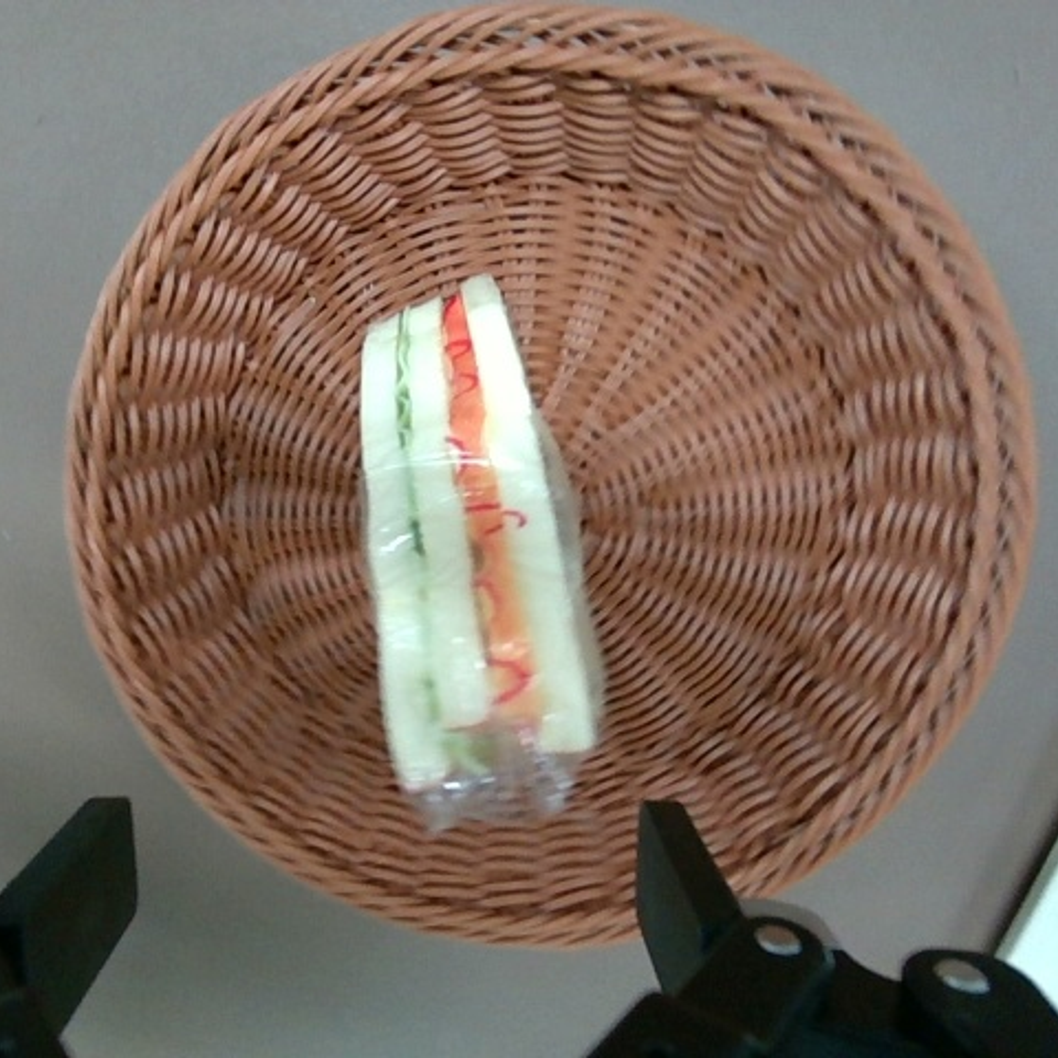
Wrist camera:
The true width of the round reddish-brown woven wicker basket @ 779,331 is 28.6 cm.
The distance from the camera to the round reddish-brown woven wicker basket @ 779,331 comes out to 27.9 cm.
